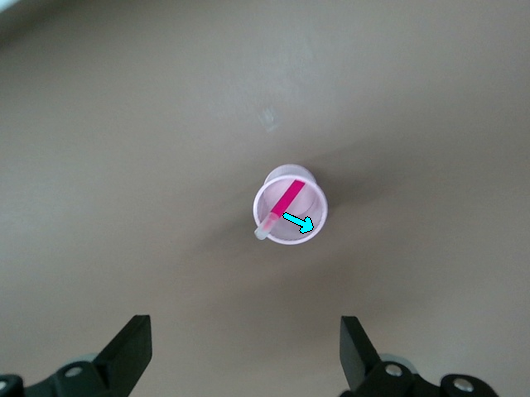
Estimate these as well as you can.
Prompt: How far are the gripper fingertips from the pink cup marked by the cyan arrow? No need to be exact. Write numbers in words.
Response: Two hundred sixty-four millimetres.

